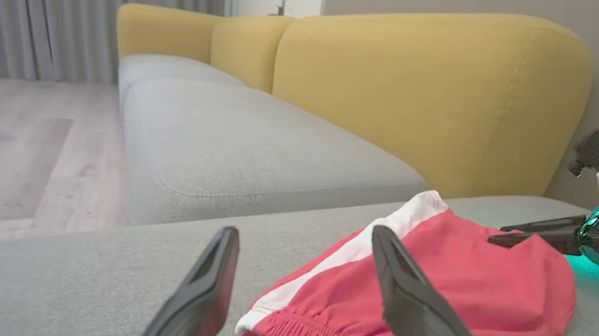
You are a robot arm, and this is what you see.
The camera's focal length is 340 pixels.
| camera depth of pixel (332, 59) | 1168 mm |
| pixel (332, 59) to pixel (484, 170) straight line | 660 mm |
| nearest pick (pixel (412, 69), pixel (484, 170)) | pixel (484, 170) |
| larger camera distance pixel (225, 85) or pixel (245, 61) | pixel (245, 61) |
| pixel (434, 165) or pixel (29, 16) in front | pixel (434, 165) |
